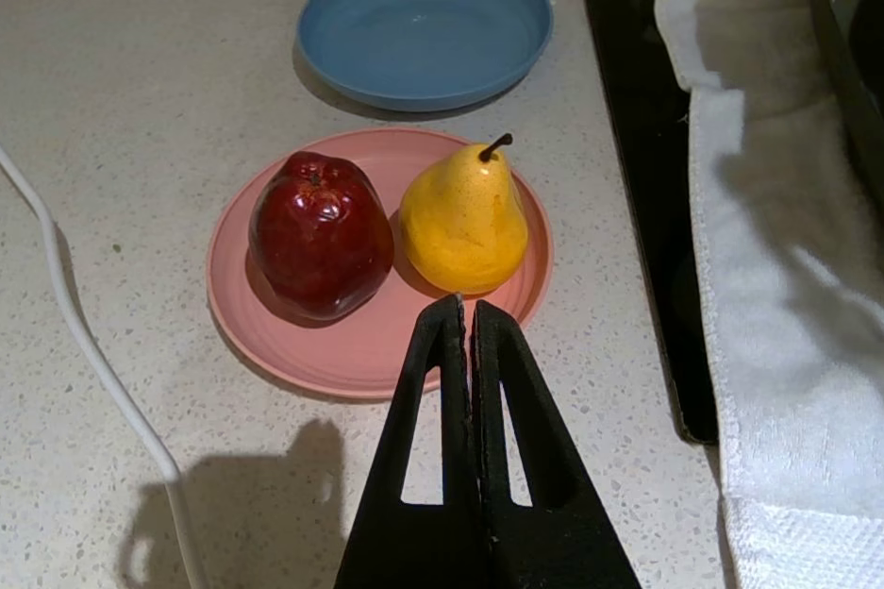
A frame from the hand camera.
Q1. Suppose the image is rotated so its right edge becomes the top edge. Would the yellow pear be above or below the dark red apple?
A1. above

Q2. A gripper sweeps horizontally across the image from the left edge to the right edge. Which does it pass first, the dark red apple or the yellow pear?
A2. the dark red apple

